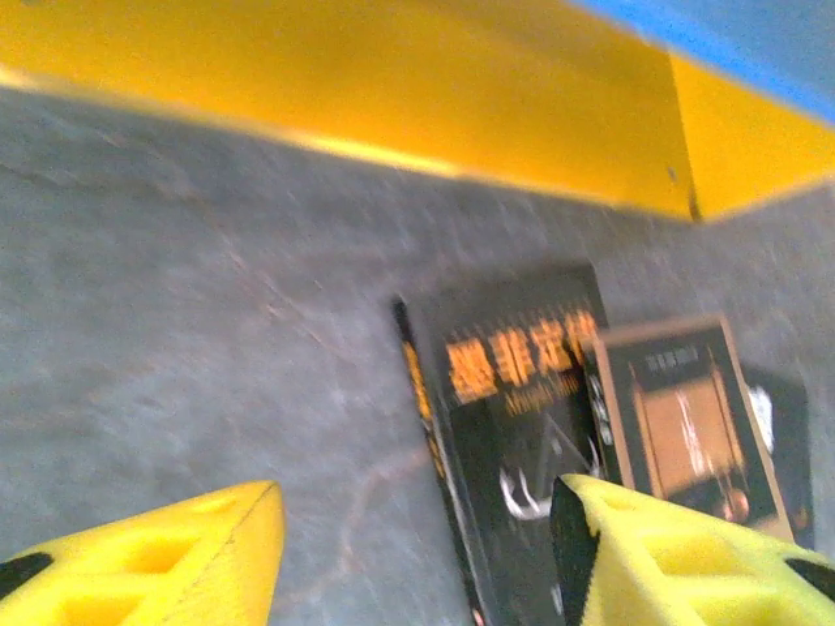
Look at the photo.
Operator: Position of the dark book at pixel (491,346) w.r.t. the fingertips, camera axes x right, y forward, z up, in cm.
Robot: (4.3, 18.8, 1.7)
